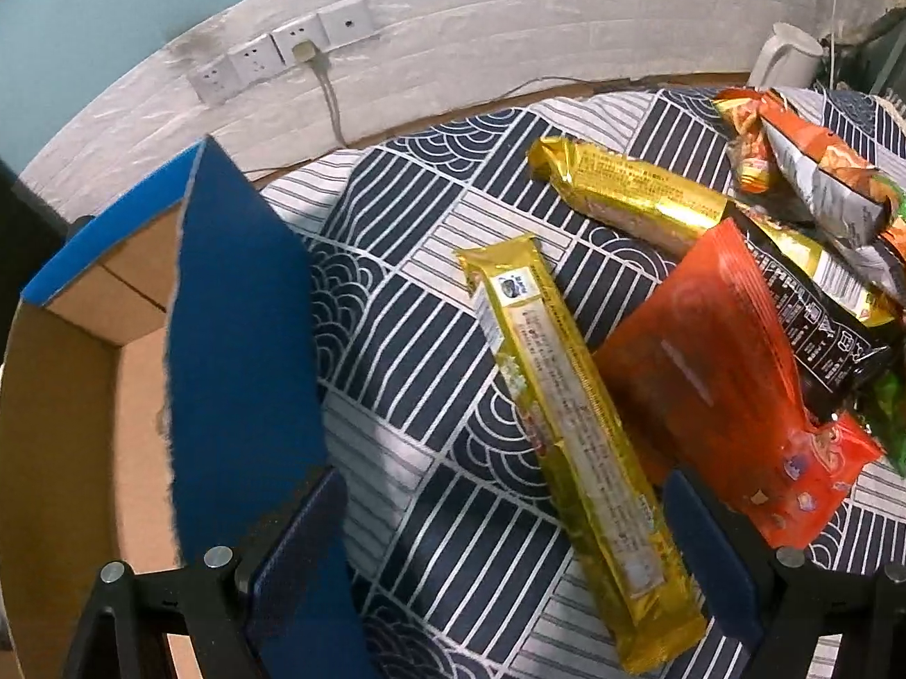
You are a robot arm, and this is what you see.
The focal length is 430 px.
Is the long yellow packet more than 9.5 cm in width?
No

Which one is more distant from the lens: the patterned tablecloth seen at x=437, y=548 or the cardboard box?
patterned tablecloth

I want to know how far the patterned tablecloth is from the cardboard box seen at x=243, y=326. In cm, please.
12.6

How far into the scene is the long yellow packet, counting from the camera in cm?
16.7

